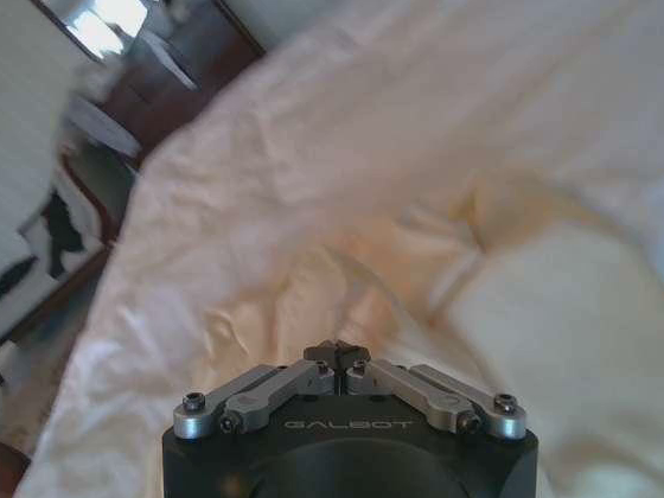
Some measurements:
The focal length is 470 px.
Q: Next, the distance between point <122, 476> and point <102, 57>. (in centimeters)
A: 301.0 centimeters or so.
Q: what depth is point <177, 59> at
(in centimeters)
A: It's roughly 275.6 centimeters from the lens.
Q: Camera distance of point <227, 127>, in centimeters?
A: Point <227, 127> sits about 122.3 centimeters away.
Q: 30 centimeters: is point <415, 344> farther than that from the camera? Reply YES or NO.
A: NO.
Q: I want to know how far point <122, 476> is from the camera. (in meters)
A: That's 0.476 meters.
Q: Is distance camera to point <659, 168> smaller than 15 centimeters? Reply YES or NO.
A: NO.
